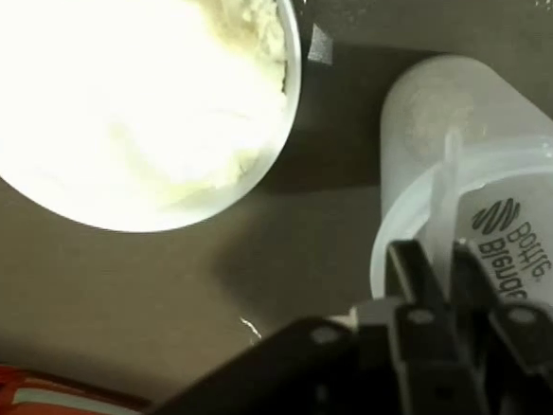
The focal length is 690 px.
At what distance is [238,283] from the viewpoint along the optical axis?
0.432m

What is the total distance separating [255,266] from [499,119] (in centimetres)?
22.7

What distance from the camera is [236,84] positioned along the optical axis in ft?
1.088

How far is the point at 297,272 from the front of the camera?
42.5 centimetres

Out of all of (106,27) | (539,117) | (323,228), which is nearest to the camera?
(539,117)

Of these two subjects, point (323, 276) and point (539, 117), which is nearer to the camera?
point (539, 117)

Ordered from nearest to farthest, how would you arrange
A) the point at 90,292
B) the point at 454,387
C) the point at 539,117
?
the point at 454,387, the point at 539,117, the point at 90,292

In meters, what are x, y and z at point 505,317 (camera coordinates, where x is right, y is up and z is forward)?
(0.042, -0.020, 0.125)

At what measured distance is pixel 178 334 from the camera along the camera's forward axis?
1.483 ft

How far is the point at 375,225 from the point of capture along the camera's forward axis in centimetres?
40.7

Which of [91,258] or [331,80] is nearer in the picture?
[331,80]

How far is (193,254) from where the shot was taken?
16.78 inches

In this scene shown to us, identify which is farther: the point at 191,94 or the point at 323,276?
the point at 323,276

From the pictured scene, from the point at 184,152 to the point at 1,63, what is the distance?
3.61 inches

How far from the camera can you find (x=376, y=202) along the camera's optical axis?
401 millimetres

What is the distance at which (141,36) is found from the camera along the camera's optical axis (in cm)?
35.0

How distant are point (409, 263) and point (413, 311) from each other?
1.04 inches

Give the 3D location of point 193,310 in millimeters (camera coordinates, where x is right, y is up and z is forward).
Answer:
(-52, -66, 443)

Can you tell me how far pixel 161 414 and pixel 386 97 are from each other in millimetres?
298

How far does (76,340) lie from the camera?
1.511ft

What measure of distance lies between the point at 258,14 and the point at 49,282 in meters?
0.236

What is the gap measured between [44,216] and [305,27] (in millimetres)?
192

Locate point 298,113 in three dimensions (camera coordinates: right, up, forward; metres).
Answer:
(0.012, 0.052, 0.383)
